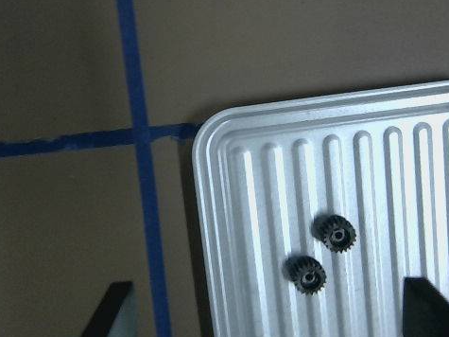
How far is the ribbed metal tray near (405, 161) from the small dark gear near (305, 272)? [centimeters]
It comes to 9.8 centimeters.
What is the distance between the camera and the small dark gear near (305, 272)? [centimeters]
Roughly 28.7 centimeters from the viewpoint.
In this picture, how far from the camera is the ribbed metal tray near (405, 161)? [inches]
It's about 11.5 inches away.
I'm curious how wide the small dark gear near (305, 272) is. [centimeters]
It's about 2.2 centimeters across.
